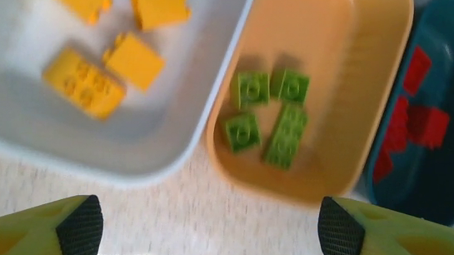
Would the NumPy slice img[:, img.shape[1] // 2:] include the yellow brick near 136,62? no
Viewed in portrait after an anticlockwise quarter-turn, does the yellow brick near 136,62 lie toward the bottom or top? bottom
